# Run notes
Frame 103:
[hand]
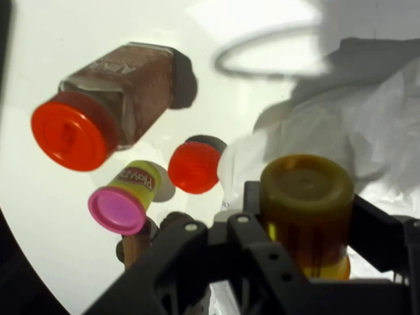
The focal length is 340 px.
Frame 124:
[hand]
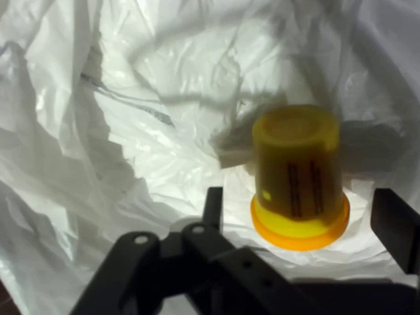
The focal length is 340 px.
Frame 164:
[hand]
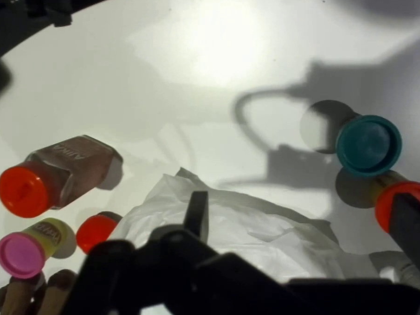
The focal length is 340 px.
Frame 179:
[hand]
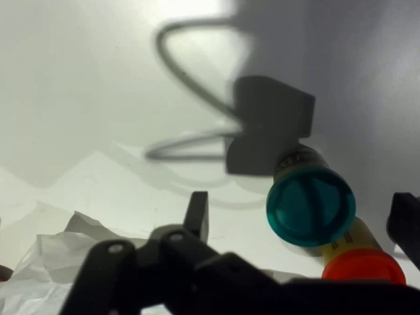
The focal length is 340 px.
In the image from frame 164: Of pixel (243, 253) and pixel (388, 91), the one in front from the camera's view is pixel (388, 91).
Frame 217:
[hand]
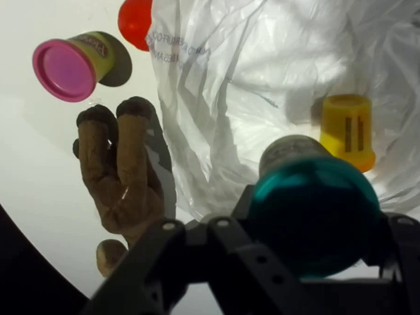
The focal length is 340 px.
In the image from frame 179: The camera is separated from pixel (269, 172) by 24.8 cm.
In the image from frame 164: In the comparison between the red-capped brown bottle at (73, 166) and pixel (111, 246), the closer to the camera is pixel (111, 246).
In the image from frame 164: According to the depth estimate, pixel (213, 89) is 33.7 cm from the camera.
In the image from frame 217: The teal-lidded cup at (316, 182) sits 13.5 cm from the camera.
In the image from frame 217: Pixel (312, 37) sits 25.9 cm from the camera.
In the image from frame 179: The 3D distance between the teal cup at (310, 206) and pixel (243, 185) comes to 6.7 cm.
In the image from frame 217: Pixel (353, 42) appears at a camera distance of 25.3 cm.
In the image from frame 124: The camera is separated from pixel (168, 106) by 17.3 cm.
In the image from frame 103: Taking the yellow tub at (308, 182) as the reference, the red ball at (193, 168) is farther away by 11.8 cm.
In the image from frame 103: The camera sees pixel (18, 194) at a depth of 41.8 cm.
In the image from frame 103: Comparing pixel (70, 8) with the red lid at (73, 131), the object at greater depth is pixel (70, 8).
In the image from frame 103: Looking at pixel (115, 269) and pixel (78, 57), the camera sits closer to pixel (78, 57).
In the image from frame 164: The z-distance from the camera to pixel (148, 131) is 36.5 cm.
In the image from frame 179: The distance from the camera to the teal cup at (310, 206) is 19.9 cm.
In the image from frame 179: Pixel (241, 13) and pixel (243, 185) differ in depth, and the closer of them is pixel (241, 13).
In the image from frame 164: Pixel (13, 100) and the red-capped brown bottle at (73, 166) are 13.7 cm apart.
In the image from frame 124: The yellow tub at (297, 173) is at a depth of 14.6 cm.
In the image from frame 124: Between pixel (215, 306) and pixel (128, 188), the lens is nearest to pixel (215, 306).
